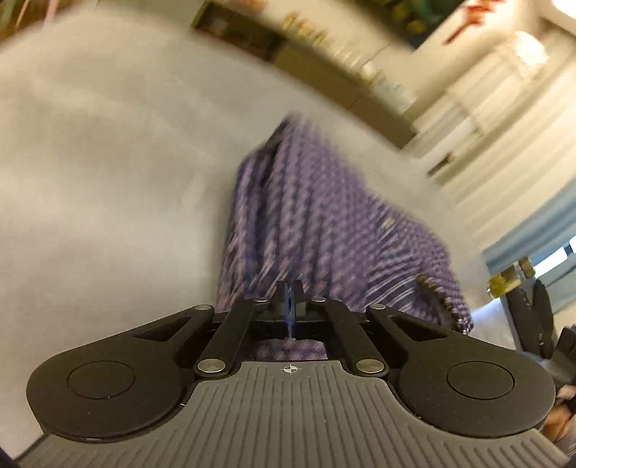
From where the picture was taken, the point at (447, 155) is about 190 centimeters away.
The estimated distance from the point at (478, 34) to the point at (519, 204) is 142 centimeters.
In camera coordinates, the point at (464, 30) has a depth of 134 centimeters.
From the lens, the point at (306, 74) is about 140 centimeters away.
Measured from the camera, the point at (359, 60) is 161 centimeters away.
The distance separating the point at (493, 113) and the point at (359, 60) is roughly 114 centimeters.
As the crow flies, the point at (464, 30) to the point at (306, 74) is 143 centimeters.
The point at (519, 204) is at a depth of 140 centimeters.
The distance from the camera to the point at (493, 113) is 153 centimeters.
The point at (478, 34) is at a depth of 135 centimeters.
